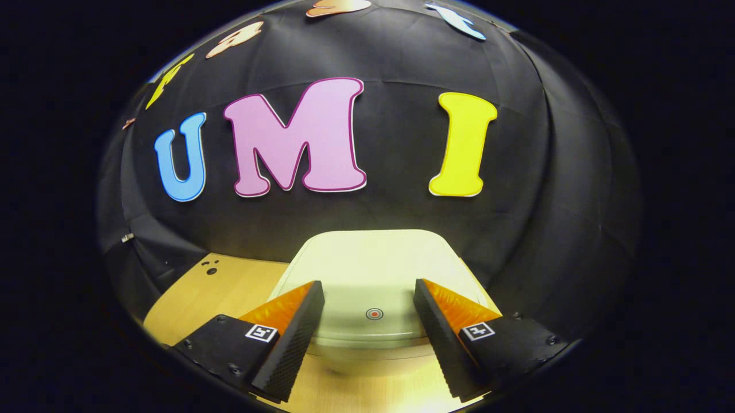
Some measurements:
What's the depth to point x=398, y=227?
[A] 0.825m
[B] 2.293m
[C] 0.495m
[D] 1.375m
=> [C]
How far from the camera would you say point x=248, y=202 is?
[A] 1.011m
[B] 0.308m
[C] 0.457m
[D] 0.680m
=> [C]
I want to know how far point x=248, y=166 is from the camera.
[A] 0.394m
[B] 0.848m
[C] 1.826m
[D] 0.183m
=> [A]
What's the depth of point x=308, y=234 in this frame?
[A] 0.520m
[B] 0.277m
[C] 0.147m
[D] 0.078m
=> [A]
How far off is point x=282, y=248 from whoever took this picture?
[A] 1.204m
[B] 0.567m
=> [B]
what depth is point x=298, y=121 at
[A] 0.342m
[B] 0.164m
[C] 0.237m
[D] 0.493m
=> [A]
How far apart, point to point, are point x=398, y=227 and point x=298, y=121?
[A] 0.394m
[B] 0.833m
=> [A]
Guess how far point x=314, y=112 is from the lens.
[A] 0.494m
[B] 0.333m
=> [B]
